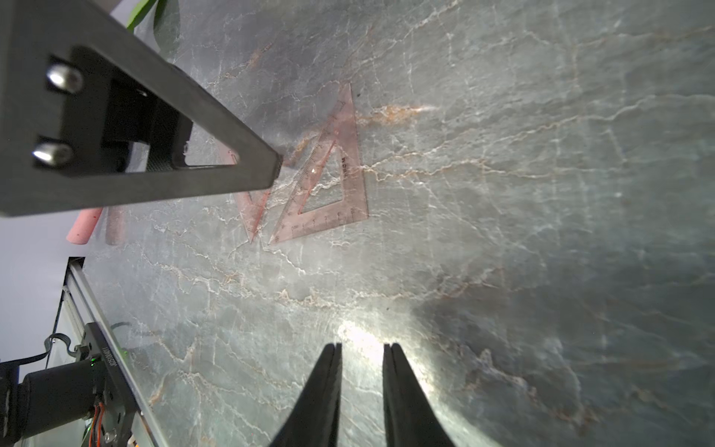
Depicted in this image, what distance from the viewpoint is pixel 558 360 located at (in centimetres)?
9.5

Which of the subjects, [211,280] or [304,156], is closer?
[304,156]

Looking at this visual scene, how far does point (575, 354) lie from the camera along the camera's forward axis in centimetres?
9.3

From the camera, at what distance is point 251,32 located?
234mm

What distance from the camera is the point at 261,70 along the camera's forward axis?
0.219 meters

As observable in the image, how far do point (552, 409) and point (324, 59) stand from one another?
0.710 feet

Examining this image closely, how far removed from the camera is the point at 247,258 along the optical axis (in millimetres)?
200

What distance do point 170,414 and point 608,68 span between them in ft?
1.245

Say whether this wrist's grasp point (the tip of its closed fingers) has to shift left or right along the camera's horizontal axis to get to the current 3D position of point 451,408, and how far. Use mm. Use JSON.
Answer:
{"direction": "right", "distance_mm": 41}

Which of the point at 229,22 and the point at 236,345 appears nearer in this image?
the point at 236,345

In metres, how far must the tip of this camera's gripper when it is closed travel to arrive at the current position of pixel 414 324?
0.040

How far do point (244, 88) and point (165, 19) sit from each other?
27.2 cm

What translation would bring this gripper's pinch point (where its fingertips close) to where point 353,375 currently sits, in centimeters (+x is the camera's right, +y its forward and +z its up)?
(-0.4, 4.4, -3.1)

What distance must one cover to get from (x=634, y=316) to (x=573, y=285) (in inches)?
0.71

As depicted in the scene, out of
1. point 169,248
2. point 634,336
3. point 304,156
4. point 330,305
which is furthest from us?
point 169,248

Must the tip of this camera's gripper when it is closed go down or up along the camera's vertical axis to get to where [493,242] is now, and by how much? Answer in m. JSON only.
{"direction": "up", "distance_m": 0.041}

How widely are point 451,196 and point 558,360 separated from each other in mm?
73

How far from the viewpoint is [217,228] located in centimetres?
22.8

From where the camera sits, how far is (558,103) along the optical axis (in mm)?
104

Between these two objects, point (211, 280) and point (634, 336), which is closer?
point (634, 336)

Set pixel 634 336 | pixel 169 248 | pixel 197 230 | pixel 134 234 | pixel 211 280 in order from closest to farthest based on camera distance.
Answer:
1. pixel 634 336
2. pixel 211 280
3. pixel 197 230
4. pixel 169 248
5. pixel 134 234

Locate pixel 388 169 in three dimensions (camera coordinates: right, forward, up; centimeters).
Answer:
(1.7, 14.2, 2.6)

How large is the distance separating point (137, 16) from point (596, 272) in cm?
58.4

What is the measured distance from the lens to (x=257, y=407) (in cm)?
17.5

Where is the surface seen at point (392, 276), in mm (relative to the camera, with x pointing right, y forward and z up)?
(18, 134, -29)

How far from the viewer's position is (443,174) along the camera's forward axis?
4.94 inches

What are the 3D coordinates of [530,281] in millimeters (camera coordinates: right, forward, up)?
(70, 102, -24)
